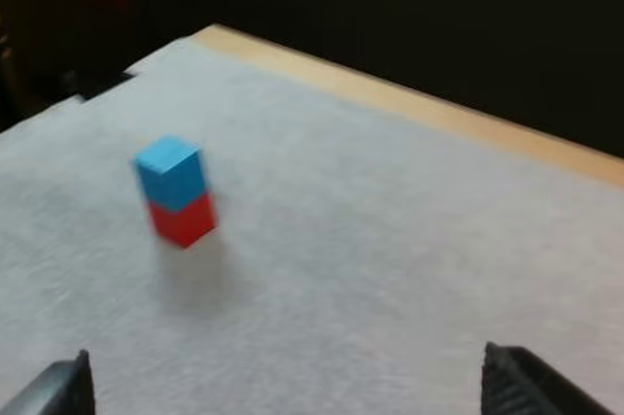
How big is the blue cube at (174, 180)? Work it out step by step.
True span ≈ 5.6 cm
Edge pixels: (161, 139), (183, 206)
Apparent span = sqrt((183 - 161)^2 + (206 - 139)^2) = 71 px
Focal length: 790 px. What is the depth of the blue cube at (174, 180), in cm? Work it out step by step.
Distance = focal length * true span / apparent span = 790 * 5.6 / 71 = 62.3 cm
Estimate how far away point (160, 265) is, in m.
0.627
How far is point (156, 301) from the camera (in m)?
0.595
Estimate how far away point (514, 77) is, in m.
0.911
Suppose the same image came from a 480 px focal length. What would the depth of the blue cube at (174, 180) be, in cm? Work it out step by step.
Distance = focal length * true span / apparent span = 480 * 5.6 / 71 = 37.9 cm
